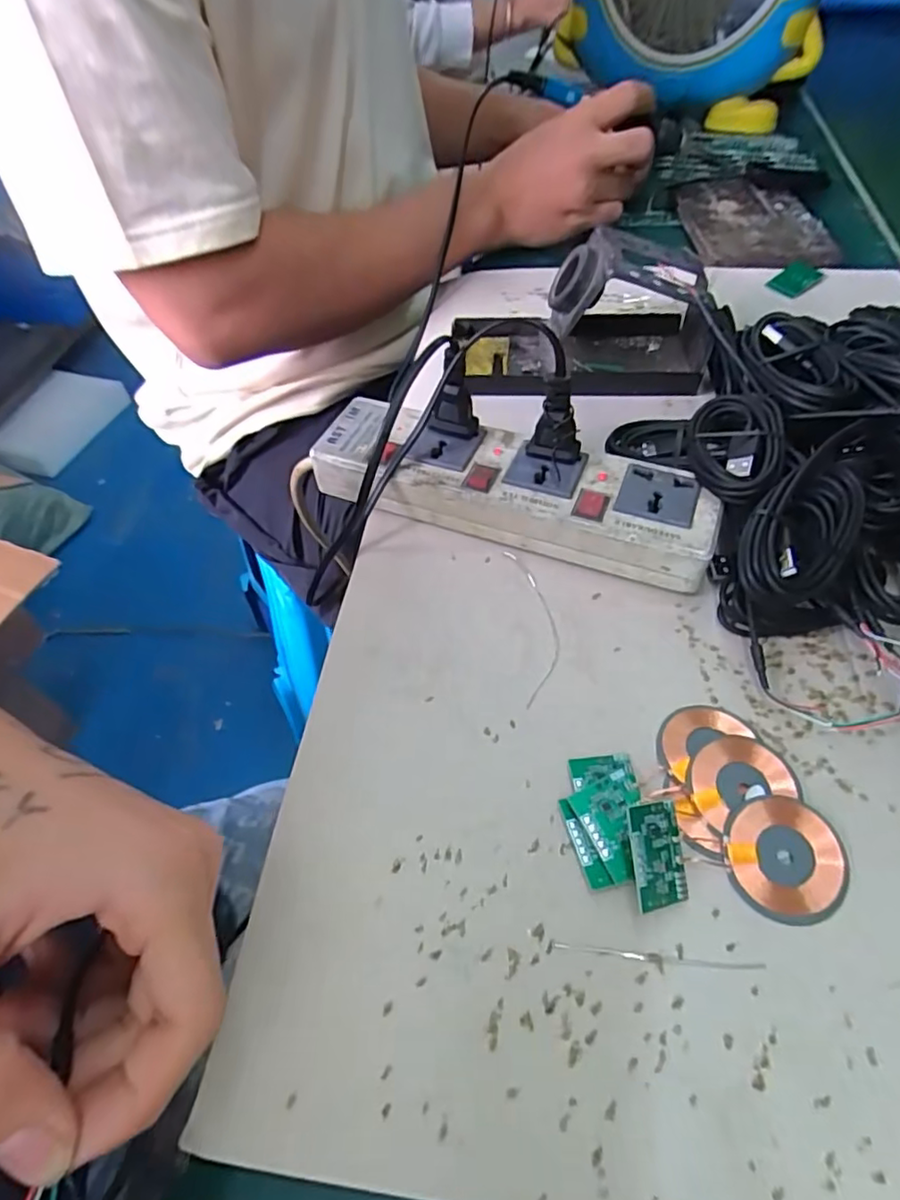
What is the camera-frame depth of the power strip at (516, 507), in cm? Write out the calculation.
Edge pixels: (314, 442), (715, 547)
True size across the line of sight: about 22.0 cm
Size in pixels = sqrt((715 - 314)^2 + (547 - 442)^2) = 415 px
Focal length: about 600 px
Distance = focal length * true size / size in pixels = 600 * 22.0 / 415 = 31.8 cm
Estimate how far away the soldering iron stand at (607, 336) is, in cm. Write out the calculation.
Edge pixels: (468, 354), (711, 354)
True size across the line of sight: about 15.4 cm
Size in pixels = 711 - 468 = 243 px
Distance = focal length * true size / size in pixels = 600 * 15.4 / 243 = 38.0 cm
